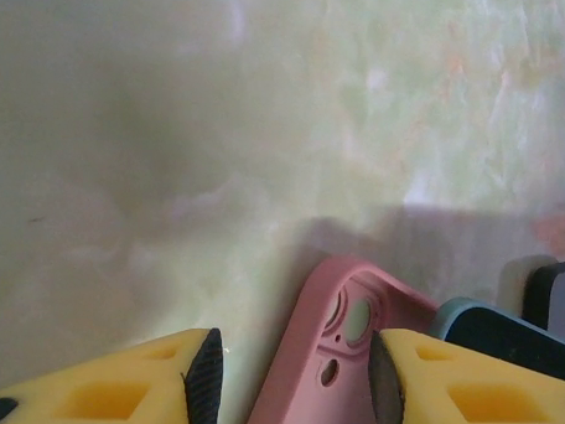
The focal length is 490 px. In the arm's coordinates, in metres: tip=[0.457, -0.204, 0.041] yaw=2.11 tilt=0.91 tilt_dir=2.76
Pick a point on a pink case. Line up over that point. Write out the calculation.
Pink case: pixel (306, 420)
Going straight down, the gripper lands at: (221, 296)
Error right in the picture ≈ 0.029 m
Error up in the picture ≈ -0.039 m
Picture right, in the arm's axes = (cos(yaw), sin(yaw)) = (cos(2.11), sin(2.11)) = (-0.513, 0.858)
Picture up, in the arm's axes = (-sin(yaw), cos(yaw)) = (-0.858, -0.513)
Move = error right × picture right + error up × picture up = 0.029 × (-0.513, 0.858) + (-0.039) × (-0.858, -0.513) = (0.019, 0.045) m
New position = tip + move = (0.457, -0.204) + (0.019, 0.045) = (0.476, -0.159) m
Distance to move = √(0.019² + 0.045²) = 0.049 m
Lined up to begin with (within 0.02 m)? 0.049 ≥ 0.02, so no
